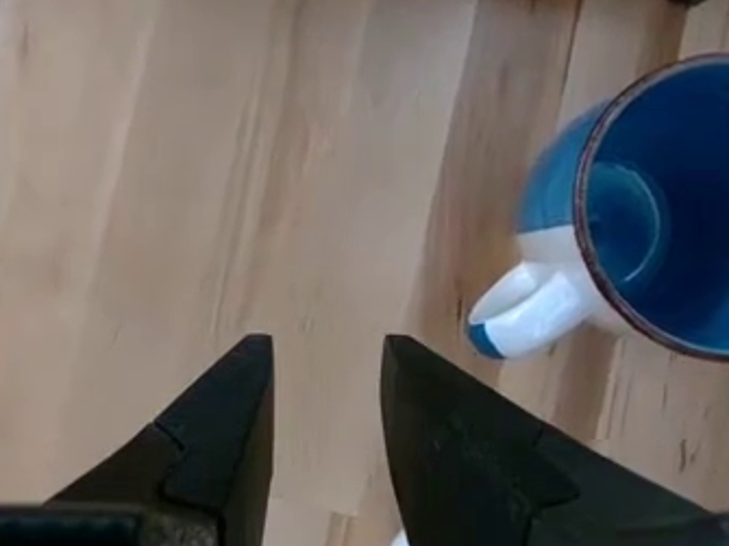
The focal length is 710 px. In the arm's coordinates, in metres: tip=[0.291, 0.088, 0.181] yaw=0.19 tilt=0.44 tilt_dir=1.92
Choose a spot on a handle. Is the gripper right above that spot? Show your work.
Handle: at (532, 307)
Going straight down, the gripper lands at: (332, 327)
Offset right in the image ≈ 0.061 m
Offset up in the image ≈ 0.009 m
Image right, in the arm's axes = (cos(yaw), sin(yaw)) = (cos(0.19), sin(0.19)) = (0.982, 0.189)
Image up, in the arm's axes = (-sin(yaw), cos(yaw)) = (-0.189, 0.982)
Move = offset right × image right + offset up × image up = 0.061 × (0.982, 0.189) + 0.009 × (-0.189, 0.982) = (0.058, 0.020) m
New position = tip + move = (0.291, 0.088) + (0.058, 0.020) = (0.349, 0.108) m
Distance to move = √(0.058² + 0.020²) = 0.061 m
Lined up (within 0.02 m)? 0.061 ≥ 0.02, so no
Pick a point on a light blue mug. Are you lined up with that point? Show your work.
Light blue mug: at (710, 209)
Going straight down, the gripper lands at: (332, 327)
Offset right in the image ≈ 0.139 m
Offset up in the image ≈ 0.044 m
Image right, in the arm's axes = (cos(yaw), sin(yaw)) = (cos(0.19), sin(0.19)) = (0.982, 0.189)
Image up, in the arm's axes = (-sin(yaw), cos(yaw)) = (-0.189, 0.982)
Move = offset right × image right + offset up × image up = 0.139 × (0.982, 0.189) + 0.044 × (-0.189, 0.982) = (0.128, 0.069) m
New position = tip + move = (0.291, 0.088) + (0.128, 0.069) = (0.419, 0.157) m
Distance to move = √(0.128² + 0.069²) = 0.145 m
Lined up (within 0.02 m)? 0.145 ≥ 0.02, so no
